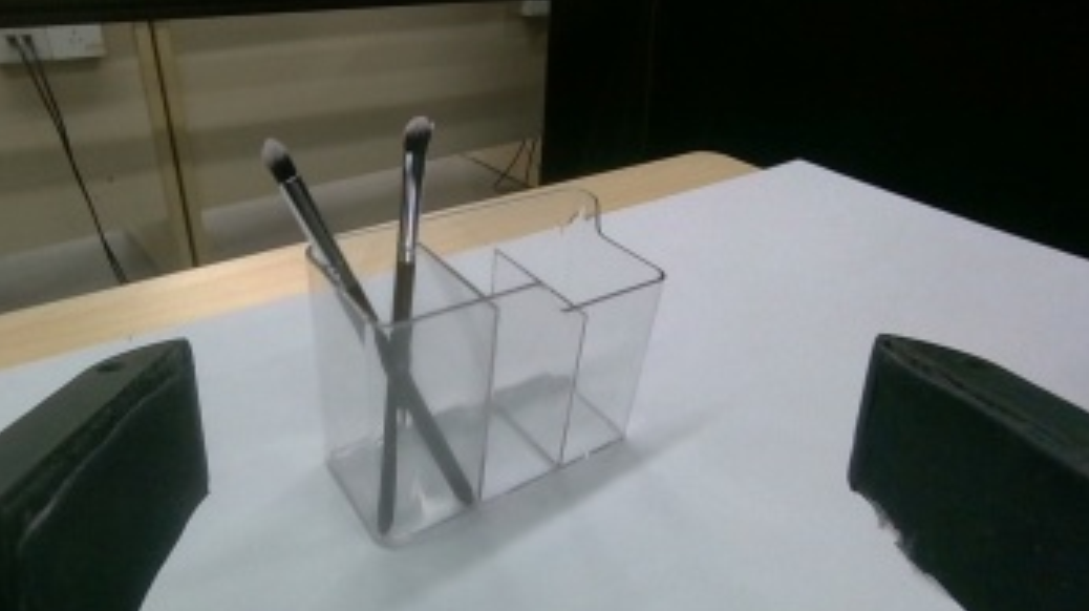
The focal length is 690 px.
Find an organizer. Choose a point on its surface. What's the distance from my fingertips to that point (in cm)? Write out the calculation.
Where the fingertips would meet: pixel (519, 363), depth ≈ 11.4 cm
Organizer: pixel (508, 366), depth ≈ 24.0 cm
Forward = object depth - fingertip depth = 24.0 - 11.4 = 12.6 cm
Right of the fingertips ≈ 0.7 cm
Down from the fingertips ≈ 1.0 cm
Total distance = √(forward² + right² + down²) = √(12.6² + 0.7² + 1.0²) = 12.7 cm
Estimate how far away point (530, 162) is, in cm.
215.0
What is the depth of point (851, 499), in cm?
28.8
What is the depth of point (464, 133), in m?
1.827
